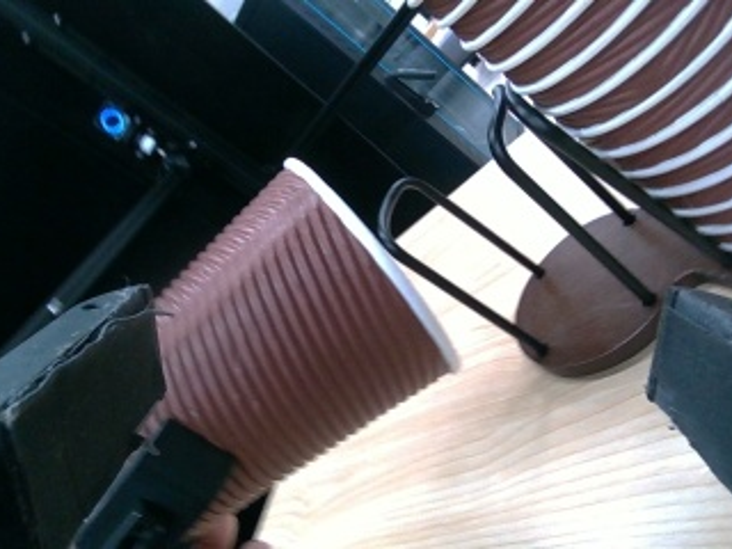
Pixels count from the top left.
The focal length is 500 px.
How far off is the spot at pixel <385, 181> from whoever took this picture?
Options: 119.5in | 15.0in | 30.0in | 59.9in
59.9in
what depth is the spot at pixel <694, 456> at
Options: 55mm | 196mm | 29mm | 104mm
196mm
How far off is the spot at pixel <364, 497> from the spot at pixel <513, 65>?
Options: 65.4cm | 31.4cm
31.4cm
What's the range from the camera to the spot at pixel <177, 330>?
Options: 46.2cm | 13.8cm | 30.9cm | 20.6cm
13.8cm
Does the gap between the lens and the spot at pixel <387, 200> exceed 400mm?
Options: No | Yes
No
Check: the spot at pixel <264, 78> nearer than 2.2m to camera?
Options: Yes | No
Yes
